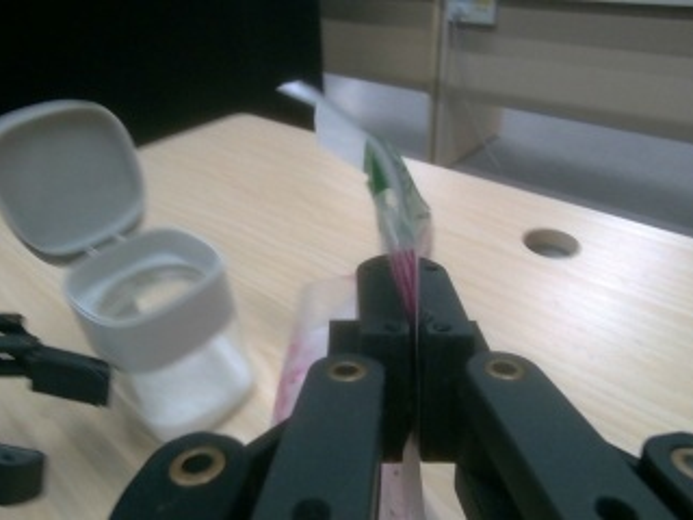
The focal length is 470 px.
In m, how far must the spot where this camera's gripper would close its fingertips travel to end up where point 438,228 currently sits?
0.371

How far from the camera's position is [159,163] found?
599mm

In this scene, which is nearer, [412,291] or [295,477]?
[295,477]

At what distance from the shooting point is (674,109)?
1348mm

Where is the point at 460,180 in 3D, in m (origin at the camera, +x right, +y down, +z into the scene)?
(0.135, -0.094, 0.556)

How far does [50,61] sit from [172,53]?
0.918 feet

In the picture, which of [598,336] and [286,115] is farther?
[286,115]

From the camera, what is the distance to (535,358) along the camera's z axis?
0.329 m

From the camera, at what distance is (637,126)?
1421 millimetres

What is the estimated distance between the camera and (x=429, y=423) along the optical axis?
0.078m

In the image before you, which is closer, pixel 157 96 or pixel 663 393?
pixel 663 393

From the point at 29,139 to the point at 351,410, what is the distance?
0.248m

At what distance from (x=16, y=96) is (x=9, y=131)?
2.797 ft

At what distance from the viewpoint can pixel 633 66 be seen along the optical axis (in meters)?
1.353

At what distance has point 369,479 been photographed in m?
0.051

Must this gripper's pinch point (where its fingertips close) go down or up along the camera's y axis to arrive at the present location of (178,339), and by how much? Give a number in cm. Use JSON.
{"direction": "down", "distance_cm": 3.2}

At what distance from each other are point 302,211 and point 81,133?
26.7cm

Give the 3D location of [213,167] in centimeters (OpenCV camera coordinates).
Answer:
(-16.6, -11.5, 59.0)

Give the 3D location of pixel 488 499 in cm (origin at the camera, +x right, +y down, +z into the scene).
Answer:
(2.0, 3.3, 6.5)

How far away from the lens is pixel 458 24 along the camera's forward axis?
1.619 metres

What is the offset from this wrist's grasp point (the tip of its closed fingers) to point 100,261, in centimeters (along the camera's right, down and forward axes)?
(-15.0, -0.8, 15.6)

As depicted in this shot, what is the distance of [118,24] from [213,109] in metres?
0.312

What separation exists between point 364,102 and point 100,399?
94.67 inches

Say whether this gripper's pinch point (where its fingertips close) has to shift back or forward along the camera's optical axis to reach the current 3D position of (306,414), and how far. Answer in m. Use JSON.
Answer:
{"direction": "back", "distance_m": 0.051}

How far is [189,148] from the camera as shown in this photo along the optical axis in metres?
0.635

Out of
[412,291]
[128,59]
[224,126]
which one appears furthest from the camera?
[128,59]

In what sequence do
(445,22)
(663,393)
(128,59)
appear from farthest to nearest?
(445,22)
(128,59)
(663,393)
